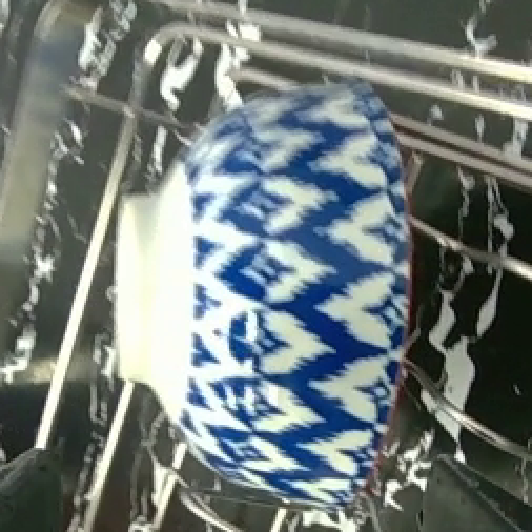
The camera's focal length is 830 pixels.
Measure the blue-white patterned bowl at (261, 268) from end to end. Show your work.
Real size ≈ 9.7 cm
Opposite edges: (262, 95), (262, 490)
Apparent size = 490 - 95 = 395 px
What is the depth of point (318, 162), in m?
0.180
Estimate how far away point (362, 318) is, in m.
0.175
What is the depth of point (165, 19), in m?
0.392
